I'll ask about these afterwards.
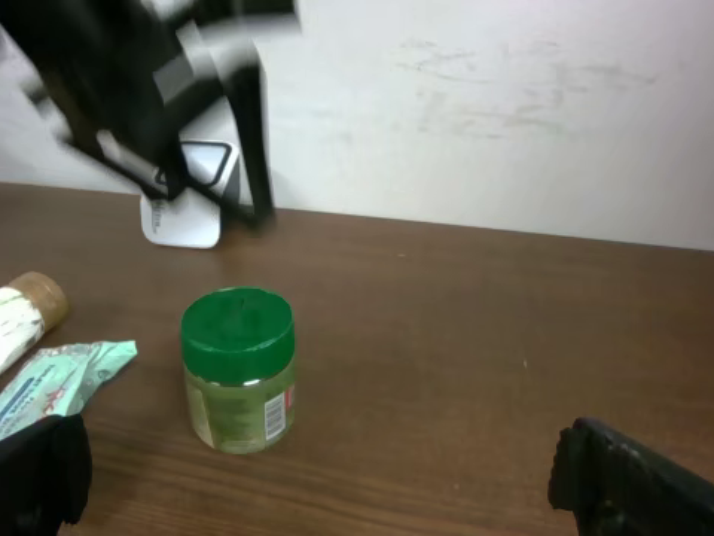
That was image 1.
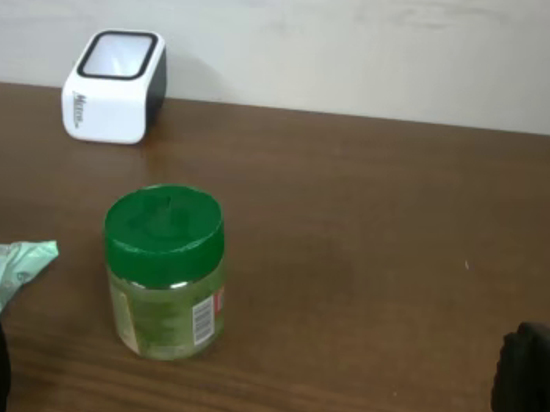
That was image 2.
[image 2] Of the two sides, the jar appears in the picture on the left.
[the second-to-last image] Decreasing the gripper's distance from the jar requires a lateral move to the left.
